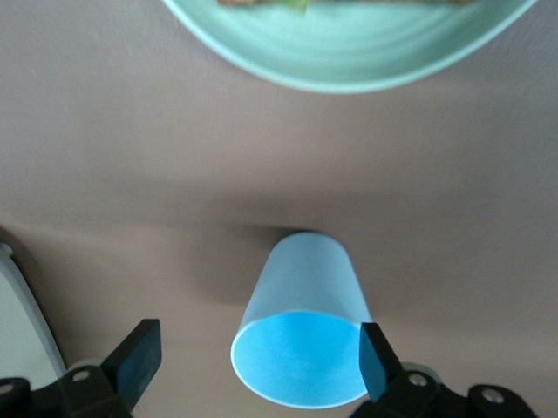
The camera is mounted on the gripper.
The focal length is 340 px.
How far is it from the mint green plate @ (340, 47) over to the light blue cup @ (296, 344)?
Around 17.3 cm
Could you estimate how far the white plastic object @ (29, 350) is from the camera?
Around 26.2 cm
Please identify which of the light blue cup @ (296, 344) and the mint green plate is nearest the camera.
The mint green plate
